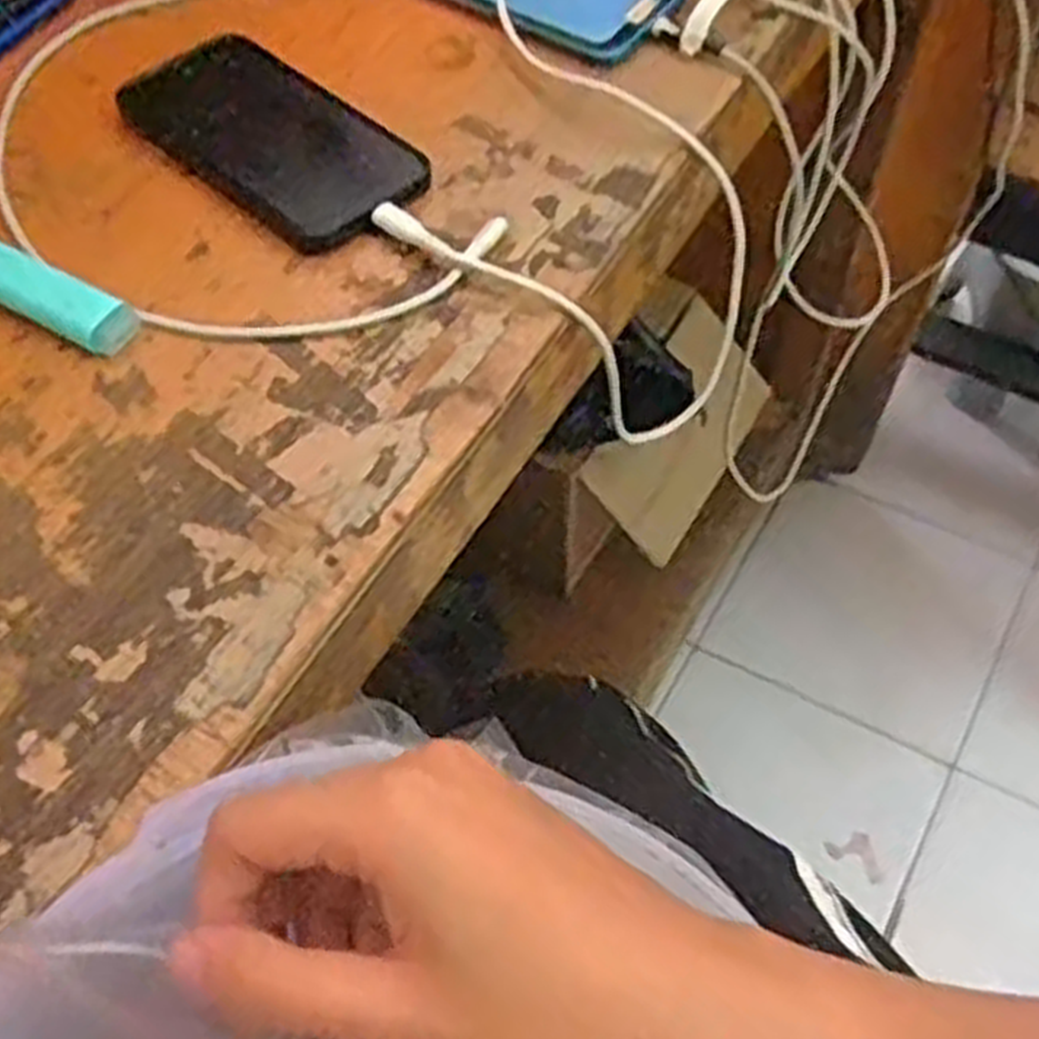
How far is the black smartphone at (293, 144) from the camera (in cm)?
51.0
